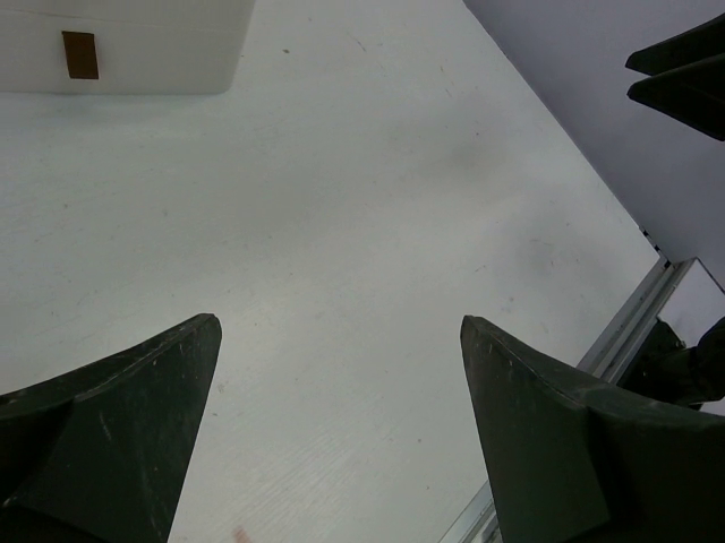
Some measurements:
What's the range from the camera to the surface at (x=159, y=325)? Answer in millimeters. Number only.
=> 330
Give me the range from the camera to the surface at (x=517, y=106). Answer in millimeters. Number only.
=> 663
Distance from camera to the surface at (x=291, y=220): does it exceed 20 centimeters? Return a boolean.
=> True
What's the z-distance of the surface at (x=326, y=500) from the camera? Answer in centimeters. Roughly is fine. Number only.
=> 33
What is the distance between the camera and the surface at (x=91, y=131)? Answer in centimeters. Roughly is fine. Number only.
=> 36
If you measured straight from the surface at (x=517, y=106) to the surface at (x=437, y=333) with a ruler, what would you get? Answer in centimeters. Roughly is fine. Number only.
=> 42
